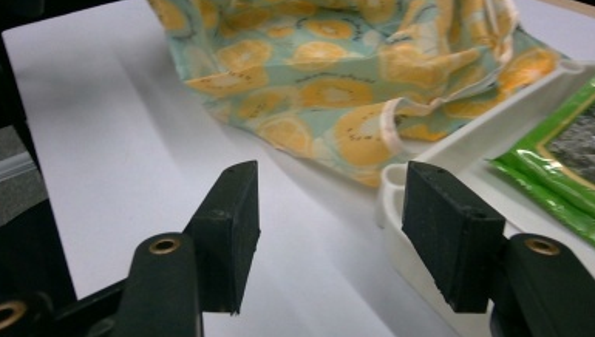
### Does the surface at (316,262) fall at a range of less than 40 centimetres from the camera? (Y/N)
Y

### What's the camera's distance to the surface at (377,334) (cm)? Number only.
14.8

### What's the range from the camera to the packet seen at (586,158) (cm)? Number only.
17.9

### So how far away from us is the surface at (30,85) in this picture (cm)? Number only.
28.9

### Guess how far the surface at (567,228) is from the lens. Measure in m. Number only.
0.175

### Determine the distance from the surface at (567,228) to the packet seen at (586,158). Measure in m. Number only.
0.040

